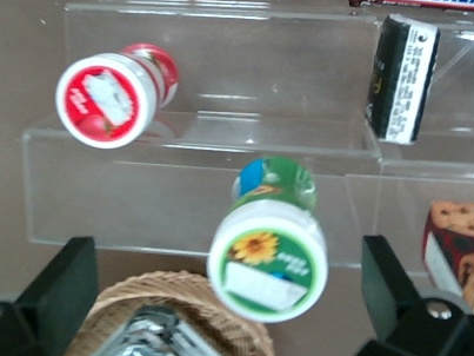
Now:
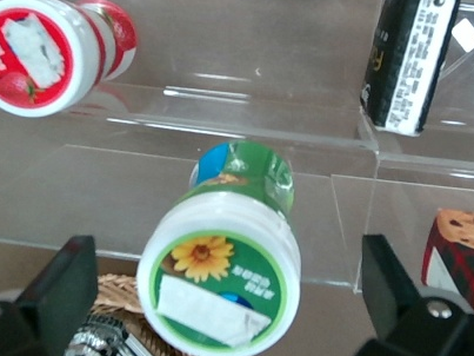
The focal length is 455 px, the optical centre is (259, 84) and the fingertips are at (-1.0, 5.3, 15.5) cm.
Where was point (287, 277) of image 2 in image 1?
[317, 259]
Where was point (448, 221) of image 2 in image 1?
[440, 211]
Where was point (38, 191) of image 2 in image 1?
[107, 204]
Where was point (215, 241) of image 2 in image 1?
[264, 236]
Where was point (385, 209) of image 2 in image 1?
[390, 201]
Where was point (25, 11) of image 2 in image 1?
[100, 68]
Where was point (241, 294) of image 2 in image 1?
[285, 272]
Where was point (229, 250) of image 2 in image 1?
[275, 241]
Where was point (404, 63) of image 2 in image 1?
[397, 87]
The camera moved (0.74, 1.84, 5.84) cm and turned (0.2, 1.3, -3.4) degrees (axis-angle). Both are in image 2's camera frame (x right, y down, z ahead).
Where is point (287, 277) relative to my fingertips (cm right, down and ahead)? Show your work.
Same point in image 1: (317, 259)
Lens distortion: small
With the camera's turn undone = (317, 259) rotated by (-0.2, -1.3, 3.4) degrees = (296, 263)
Disparity in y = 263 - 277 = -14 px
Pixels from centre = 263 - 84 = 179 px
Depth = (focal length × move down - pixels from centre × move ahead) / disparity = (455 × 1.84 - 179 × 5.84) / (-14) = (837.2 - 1045.36) / (-14) = -208.16 / (-14) = 14.9 cm
Right of the camera = (x - centre x) × depth / focal length = (287 - 259) × 14.9 / 455 = 0.9 cm
Down from the camera = (y - centre y) × depth / focal length = (277 - 84) × 14.9 / 455 = 6.3 cm
From the fingertips = (right, down, depth) - fingertips = (0.9, 6.3, 14.9) - (-1.0, 5.3, 15.5) = (1.9, 1.0, -0.6) cm
Is that point where the fingertips would close? maybe
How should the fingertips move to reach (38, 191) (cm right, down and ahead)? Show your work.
Same point in image 1: (107, 204)
Lens distortion: small
With the camera's turn undone = (107, 204) rotated by (-0.2, -1.3, 3.4) degrees = (88, 197)
Disparity in x = 88 - 38 = 50 px
Pixels from centre = 88 - 259 = -171 px
Depth = (focal length × move right - pixels from centre × move ahead) / disparity = (455 × 0.74 - (-171) × 5.84) / 50 = (336.7 - (-998.64)) / 50 = 1335.34 / 50 = 26.7 cm
Right of the camera ≈ -13.2 cm
Down from the camera ≈ 6.4 cm
From the fingertips = (right, down, depth) - fingertips = (-13.2, 6.4, 26.7) - (-1.0, 5.3, 15.5) = (-12.2, 1.1, 11.2) cm
Is that point where the fingertips would close? no
